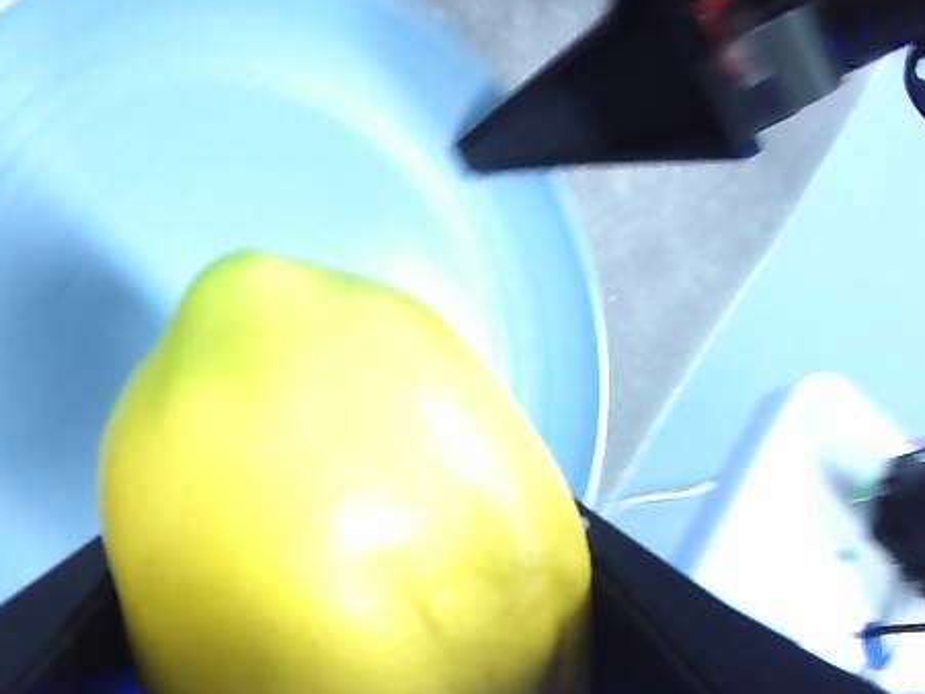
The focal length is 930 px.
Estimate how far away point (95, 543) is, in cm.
11.5
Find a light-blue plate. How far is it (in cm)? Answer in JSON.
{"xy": [173, 99], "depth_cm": 25.0}
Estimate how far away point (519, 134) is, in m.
0.263
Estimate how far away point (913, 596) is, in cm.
41.7
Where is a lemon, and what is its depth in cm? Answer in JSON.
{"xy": [347, 541], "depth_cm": 9.2}
